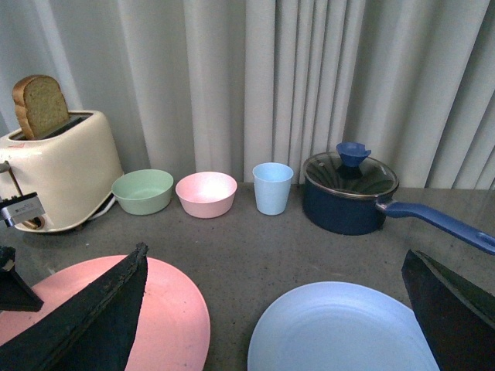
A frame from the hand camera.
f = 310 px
Aligning the TCP with the pink plate at (172, 335) requires a shift to the left.
Distance from the fingertips to the dark blue saucepan: 44 cm.
Counting only the direction the gripper points, the pink plate at (172, 335) is ahead of the jaw tips by 15 cm.
